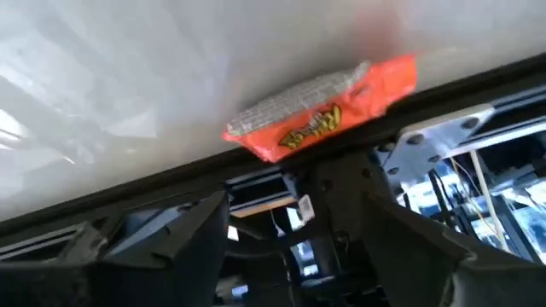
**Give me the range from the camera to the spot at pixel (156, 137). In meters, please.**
0.144 m

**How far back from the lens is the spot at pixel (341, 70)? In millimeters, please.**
124 mm

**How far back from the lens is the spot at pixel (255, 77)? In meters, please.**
0.117 m

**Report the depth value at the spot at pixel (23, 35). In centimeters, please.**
8.2 cm

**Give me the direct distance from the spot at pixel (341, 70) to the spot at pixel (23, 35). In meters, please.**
0.113 m

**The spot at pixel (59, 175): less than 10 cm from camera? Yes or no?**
no

